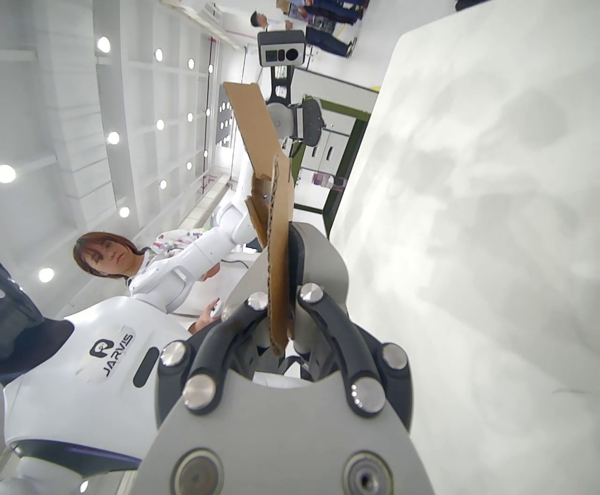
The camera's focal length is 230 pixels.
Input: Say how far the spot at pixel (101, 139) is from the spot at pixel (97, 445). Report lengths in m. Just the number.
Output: 5.77
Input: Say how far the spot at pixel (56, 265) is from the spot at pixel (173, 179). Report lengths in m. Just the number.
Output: 3.31
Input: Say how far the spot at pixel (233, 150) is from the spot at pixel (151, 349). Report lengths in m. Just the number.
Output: 7.16
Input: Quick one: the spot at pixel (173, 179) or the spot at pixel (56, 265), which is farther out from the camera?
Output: spot at pixel (173, 179)
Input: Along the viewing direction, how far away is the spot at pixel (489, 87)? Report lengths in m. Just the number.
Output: 0.24
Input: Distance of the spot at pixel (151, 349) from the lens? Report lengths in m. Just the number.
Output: 0.39
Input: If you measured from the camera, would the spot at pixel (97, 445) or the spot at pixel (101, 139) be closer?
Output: spot at pixel (97, 445)
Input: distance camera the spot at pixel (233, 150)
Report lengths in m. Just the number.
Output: 6.75
